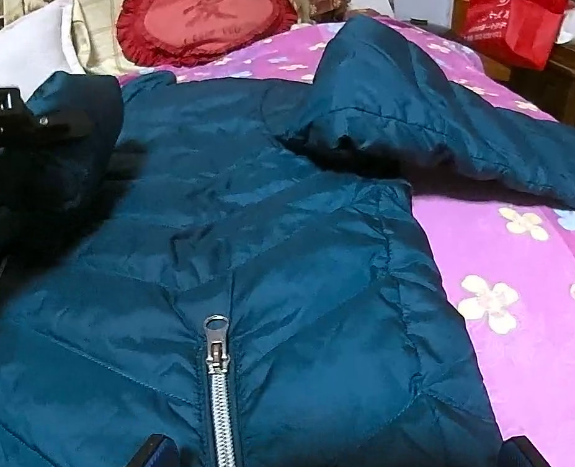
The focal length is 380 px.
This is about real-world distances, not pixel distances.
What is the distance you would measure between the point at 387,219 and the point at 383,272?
39 millimetres

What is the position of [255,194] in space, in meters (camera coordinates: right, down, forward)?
(-0.020, -0.025, 0.242)

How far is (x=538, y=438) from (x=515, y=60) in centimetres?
103.1

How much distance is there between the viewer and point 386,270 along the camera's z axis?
17.0 centimetres

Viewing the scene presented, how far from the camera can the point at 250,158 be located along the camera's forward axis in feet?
0.94

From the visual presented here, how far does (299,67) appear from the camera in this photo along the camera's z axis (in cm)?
59.6

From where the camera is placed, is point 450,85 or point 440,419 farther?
point 450,85

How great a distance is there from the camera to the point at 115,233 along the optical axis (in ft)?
0.71

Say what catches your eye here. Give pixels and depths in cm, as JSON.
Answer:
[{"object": "jacket", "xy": [304, 288], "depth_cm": 16.7}]

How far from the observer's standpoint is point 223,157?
29.3 cm

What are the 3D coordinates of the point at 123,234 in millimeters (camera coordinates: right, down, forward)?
(-97, -4, 214)

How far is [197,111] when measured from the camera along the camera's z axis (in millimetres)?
374

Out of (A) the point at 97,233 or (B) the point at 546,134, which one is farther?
(B) the point at 546,134

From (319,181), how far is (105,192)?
16.6 cm

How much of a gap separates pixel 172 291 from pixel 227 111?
23.7 centimetres

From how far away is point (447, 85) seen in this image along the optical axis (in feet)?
1.00

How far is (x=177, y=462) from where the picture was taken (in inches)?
3.96

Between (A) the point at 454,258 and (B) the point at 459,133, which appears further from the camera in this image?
(B) the point at 459,133
